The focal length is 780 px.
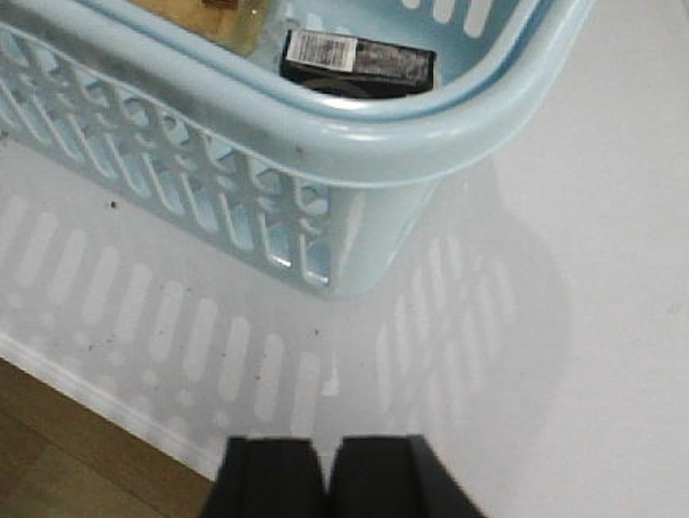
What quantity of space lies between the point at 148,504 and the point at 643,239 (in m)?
0.855

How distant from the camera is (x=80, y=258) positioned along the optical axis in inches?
15.28

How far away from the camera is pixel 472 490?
35.1 centimetres

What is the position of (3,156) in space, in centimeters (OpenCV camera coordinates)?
(-18.0, -5.4, 41.1)

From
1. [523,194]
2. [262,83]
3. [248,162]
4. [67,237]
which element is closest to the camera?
[262,83]

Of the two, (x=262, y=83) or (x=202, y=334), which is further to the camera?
(x=202, y=334)

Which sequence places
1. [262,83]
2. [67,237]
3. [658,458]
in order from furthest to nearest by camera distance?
[67,237] → [658,458] → [262,83]

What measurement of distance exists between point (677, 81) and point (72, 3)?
14.29 inches

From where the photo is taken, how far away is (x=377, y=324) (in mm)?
383

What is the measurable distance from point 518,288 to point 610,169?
0.092 m

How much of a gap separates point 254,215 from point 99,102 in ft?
0.244

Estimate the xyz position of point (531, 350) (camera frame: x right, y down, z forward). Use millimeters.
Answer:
(90, 44, 383)

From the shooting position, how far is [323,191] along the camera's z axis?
28.8cm

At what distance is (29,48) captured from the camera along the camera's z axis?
28.4 cm

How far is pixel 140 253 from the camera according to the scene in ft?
1.284

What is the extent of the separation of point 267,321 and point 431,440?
0.096 m

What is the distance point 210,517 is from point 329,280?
26.3 centimetres

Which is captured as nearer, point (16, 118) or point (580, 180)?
point (16, 118)

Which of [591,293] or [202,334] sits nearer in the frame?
[202,334]

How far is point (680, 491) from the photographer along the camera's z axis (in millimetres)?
357

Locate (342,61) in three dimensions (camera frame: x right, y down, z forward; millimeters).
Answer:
(-1, -94, 376)

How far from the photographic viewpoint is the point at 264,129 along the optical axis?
0.210 metres

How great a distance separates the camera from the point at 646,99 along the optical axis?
0.457 m
